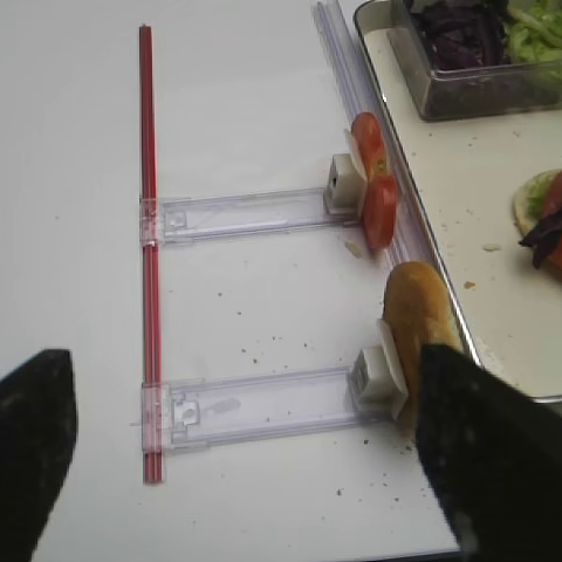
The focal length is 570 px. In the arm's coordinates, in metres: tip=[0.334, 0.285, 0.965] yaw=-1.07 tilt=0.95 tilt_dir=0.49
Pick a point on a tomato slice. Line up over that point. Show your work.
Tomato slice: at (379, 205)
Spot straight below the gripper: (238, 531)
Gap right in the picture ~ 0.088 m
Gap up in the picture ~ 0.172 m
Picture right, in the arm's axes = (cos(yaw), sin(yaw)) = (cos(-1.07), sin(-1.07)) = (0.480, -0.877)
Picture up, in the arm's axes = (-sin(yaw), cos(yaw)) = (0.877, 0.480)
Move = gap right * picture right + gap up * picture up = 0.088 * (0.480, -0.877) + 0.172 * (0.877, 0.480) = (0.193, 0.005) m
Goal = tip + move = (0.334, 0.285) + (0.193, 0.005) = (0.527, 0.290) m
Length of the move = sqrt(0.193**2 + 0.005**2) = 0.193 m
Lined up before the move (within 0.02 m)? 0.193 >= 0.02, so no
